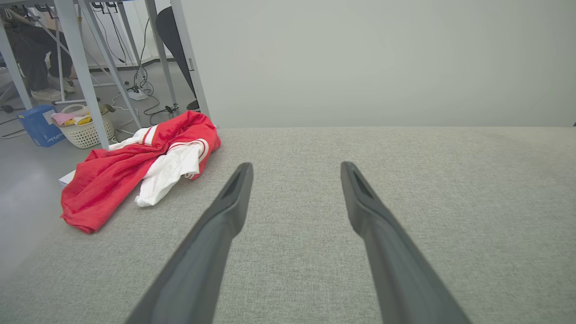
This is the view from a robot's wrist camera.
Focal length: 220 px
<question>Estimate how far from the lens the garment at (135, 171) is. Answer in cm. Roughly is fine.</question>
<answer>31 cm</answer>
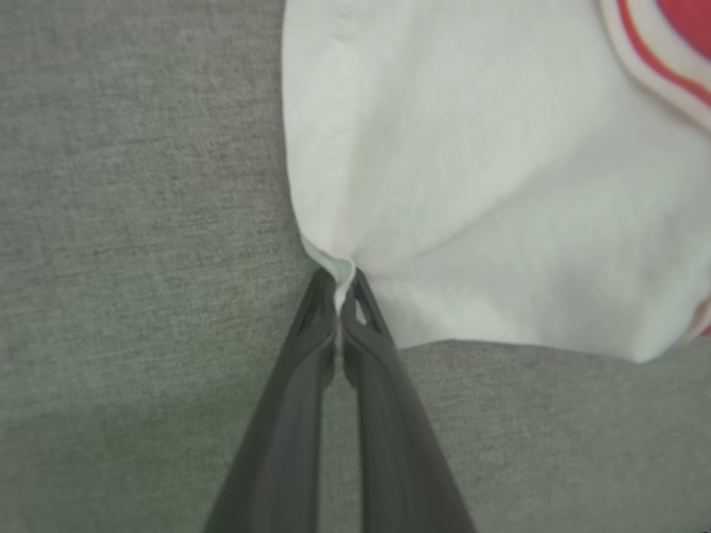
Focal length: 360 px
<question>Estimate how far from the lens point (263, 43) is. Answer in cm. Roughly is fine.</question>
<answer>8 cm</answer>
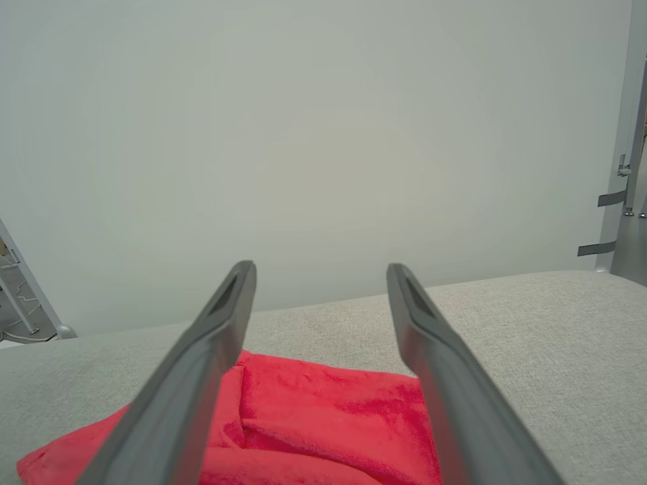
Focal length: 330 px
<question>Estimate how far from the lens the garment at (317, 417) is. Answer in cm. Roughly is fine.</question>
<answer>25 cm</answer>
